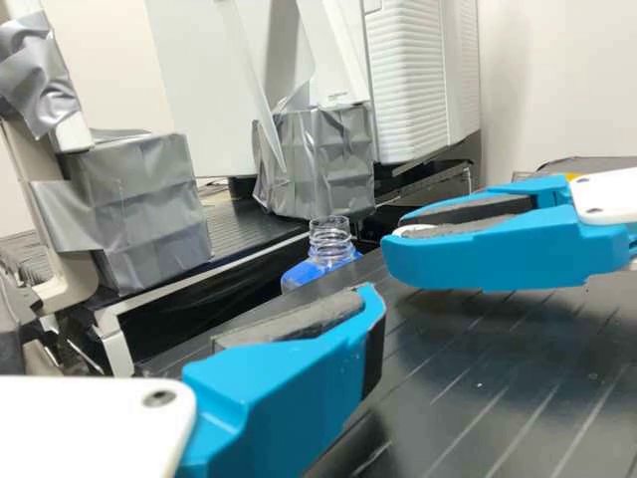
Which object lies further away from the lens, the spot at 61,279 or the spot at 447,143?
The spot at 447,143 lies farther out.
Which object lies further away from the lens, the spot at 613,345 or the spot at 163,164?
The spot at 163,164 lies farther out.
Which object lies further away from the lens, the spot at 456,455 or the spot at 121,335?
The spot at 121,335 lies farther out.
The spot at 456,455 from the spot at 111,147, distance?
roughly 0.294 m
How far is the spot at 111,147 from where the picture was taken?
Close to 0.317 m.
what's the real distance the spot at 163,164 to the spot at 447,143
My estimate is 0.386 m.
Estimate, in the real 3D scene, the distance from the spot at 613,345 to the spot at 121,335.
0.318 m
